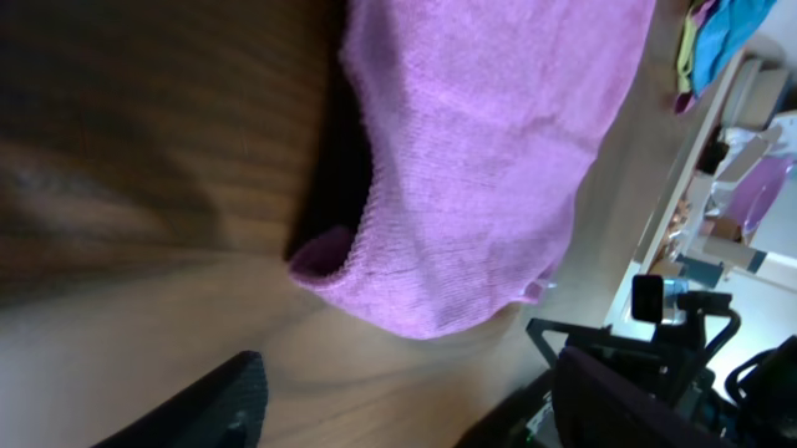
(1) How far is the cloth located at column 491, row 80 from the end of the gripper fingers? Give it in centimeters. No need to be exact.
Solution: Straight-line range from the fingertips to the cloth located at column 491, row 80: 14 centimeters.
